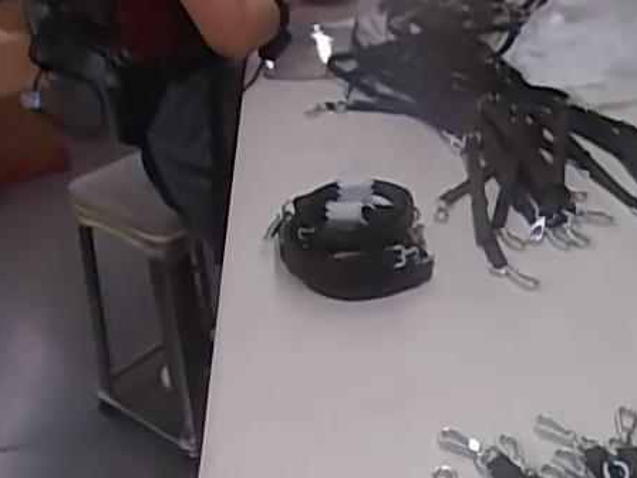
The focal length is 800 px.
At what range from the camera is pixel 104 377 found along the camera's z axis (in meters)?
1.956

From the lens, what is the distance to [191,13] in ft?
4.514

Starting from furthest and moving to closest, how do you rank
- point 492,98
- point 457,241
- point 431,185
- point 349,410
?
point 492,98, point 431,185, point 457,241, point 349,410

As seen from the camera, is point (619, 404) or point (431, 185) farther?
point (431, 185)

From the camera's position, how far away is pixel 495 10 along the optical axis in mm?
1572

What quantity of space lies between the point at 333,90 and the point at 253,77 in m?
0.166

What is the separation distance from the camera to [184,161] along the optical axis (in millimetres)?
1479

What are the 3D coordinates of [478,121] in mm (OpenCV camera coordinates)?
(224, -164, 1105)

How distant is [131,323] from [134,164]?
0.435m

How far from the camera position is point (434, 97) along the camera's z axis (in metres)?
1.193

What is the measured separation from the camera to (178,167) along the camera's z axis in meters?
1.497

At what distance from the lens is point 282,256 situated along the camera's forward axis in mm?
821

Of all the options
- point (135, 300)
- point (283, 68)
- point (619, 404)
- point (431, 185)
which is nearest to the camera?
point (619, 404)

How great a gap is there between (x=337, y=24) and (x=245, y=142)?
0.452 meters

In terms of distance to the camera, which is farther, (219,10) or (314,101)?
(219,10)

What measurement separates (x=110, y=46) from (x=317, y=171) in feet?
1.968

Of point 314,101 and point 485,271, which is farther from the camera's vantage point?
point 314,101

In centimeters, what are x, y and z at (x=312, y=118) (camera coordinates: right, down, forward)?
(-0.9, -18.0, 119.5)

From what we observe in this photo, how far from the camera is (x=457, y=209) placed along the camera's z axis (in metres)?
0.919

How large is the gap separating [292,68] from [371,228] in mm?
656

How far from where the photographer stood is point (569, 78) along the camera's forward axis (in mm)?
1196

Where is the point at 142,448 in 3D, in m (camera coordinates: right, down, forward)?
(-0.395, 0.473, 1.810)

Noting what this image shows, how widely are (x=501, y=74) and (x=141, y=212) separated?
2.285 feet
